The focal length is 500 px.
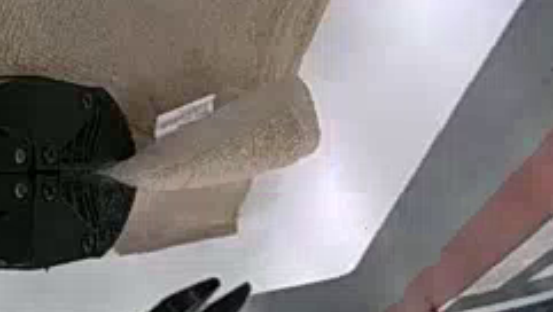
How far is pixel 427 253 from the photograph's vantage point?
12.199 feet

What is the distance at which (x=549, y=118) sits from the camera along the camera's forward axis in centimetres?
237.3

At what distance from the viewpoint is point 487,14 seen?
1.481ft

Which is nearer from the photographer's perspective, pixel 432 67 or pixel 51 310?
pixel 432 67

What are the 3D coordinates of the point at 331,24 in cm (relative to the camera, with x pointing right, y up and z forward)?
(4.7, 11.2, 42.6)

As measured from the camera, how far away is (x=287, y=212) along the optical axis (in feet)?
2.284

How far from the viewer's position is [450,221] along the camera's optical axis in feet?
10.706

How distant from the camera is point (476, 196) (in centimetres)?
298.3

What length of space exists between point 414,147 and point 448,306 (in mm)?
5512

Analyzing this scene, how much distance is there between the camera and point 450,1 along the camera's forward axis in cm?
42.8

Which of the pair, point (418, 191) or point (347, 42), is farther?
point (418, 191)

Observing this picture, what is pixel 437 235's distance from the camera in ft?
11.151

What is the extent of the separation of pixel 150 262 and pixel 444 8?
1.729ft

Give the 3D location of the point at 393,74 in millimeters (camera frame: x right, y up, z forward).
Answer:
(118, 82, 498)

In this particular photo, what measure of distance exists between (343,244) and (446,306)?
17.160 feet

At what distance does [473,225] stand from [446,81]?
10.546 ft

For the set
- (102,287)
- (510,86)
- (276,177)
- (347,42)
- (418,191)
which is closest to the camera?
(347,42)
